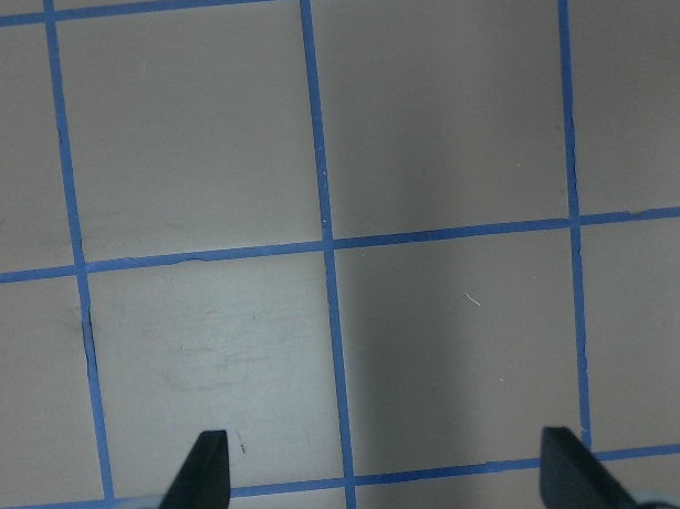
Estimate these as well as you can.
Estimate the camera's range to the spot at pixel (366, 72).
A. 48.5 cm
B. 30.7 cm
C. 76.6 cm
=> A. 48.5 cm
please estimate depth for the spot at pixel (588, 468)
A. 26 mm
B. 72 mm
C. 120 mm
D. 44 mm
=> C. 120 mm
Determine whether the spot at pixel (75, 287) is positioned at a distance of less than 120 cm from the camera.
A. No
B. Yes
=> B. Yes
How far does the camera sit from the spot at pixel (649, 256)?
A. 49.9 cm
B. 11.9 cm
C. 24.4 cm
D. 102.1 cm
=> A. 49.9 cm
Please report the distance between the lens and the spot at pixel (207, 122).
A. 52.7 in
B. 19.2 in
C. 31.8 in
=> B. 19.2 in
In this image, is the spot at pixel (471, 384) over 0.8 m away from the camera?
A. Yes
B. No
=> B. No
